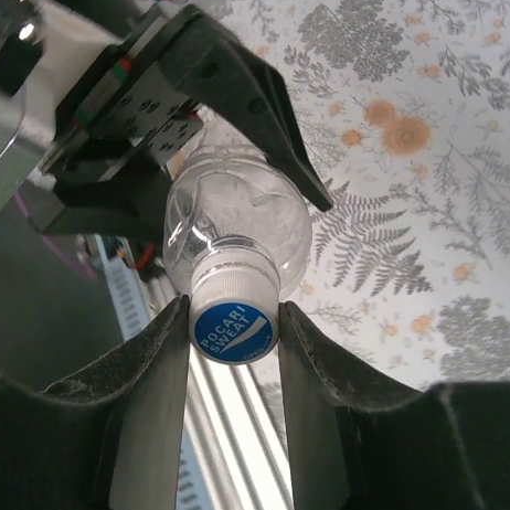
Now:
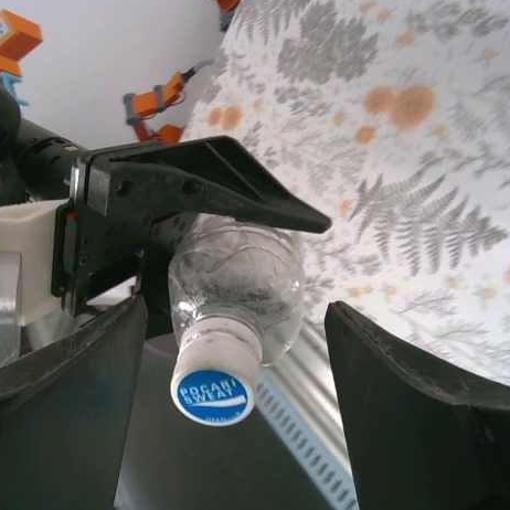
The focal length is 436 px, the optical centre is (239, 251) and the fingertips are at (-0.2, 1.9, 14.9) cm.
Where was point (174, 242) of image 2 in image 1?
[166, 147]
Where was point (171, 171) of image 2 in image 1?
[251, 79]
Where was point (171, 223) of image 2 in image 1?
[179, 126]
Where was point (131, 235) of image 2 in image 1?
[152, 118]
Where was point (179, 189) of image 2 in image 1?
[246, 101]
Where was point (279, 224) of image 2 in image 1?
[300, 186]
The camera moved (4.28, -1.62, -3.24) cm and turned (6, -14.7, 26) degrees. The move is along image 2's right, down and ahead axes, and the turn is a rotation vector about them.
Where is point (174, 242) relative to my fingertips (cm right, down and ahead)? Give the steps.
Match in image 1: (166, 147)
Lens distortion: small
Without the rotation = (166, 147) rotated by (-6, 14.7, -26) degrees = (248, 211)
Parallax in x = 248 - 174 = 74 px
Pixels from centre = 248 - 239 = 9 px
Depth = (focal length * move right - pixels from centre * move ahead) / parallax = (436 * 4.28 - 9 * (-3.24)) / 74 = (1866.08 - (-29.16)) / 74 = 1895.24 / 74 = 25.6 cm
Right of the camera = (x - centre x) * depth / focal length = (174 - 239) * 25.6 / 436 = -3.8 cm
Down from the camera = (y - centre y) * depth / focal length = (242 - 251) * 25.6 / 436 = -0.5 cm
From the fingertips = (right, down, depth) - fingertips = (-3.8, -0.5, 25.6) - (-0.2, 1.9, 14.9) = (-3.6, -2.4, 10.7) cm
Would the fingertips close on that exact spot? no
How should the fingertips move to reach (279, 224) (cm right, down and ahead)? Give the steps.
Match in image 1: (300, 186)
Lens distortion: small
Without the rotation = (300, 186) rotated by (-6, 14.7, -26) degrees = (388, 181)
Parallax in x = 388 - 279 = 109 px
Pixels from centre = 388 - 239 = 149 px
Depth = (focal length * move right - pixels from centre * move ahead) / parallax = (436 * 4.28 - 149 * (-3.24)) / 109 = (1866.08 - (-482.76)) / 109 = 2348.84 / 109 = 21.5 cm
Right of the camera = (x - centre x) * depth / focal length = (279 - 239) * 21.5 / 436 = 2.0 cm
Down from the camera = (y - centre y) * depth / focal length = (224 - 251) * 21.5 / 436 = -1.3 cm
From the fingertips = (right, down, depth) - fingertips = (2.0, -1.3, 21.5) - (-0.2, 1.9, 14.9) = (2.2, -3.2, 6.6) cm
Would the fingertips close on that exact spot? no
